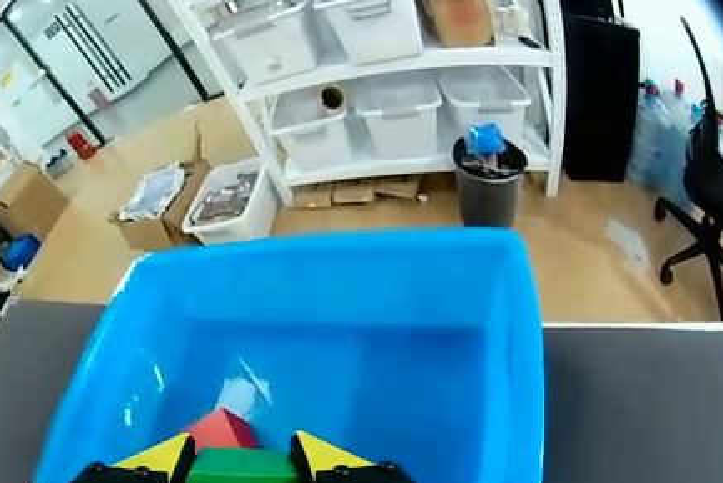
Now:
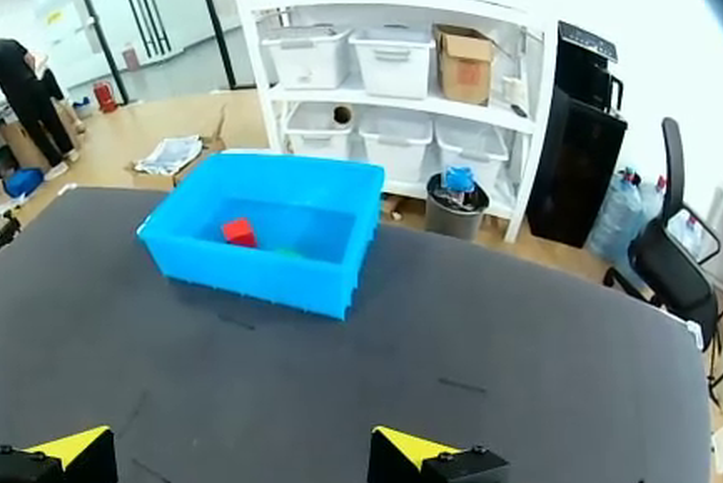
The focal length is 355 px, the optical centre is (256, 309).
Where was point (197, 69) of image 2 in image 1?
[165, 90]
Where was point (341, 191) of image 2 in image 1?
[410, 287]
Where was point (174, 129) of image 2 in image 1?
[155, 159]
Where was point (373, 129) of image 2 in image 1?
[371, 105]
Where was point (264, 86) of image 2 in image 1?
[232, 88]
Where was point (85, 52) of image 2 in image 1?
[47, 105]
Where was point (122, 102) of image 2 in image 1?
[99, 144]
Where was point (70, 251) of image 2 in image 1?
[11, 423]
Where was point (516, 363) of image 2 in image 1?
out of view
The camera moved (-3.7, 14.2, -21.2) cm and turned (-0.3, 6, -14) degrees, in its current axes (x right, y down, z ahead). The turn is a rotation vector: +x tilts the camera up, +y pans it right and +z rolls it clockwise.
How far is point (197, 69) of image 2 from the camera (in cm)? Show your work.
Match in image 1: (165, 90)
Lens distortion: too large to triangulate
Depth by eye ≈ 309.5 cm
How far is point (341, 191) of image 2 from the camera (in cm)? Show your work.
Match in image 1: (410, 287)
Lens distortion: too large to triangulate
Depth by eye ≈ 38.6 cm
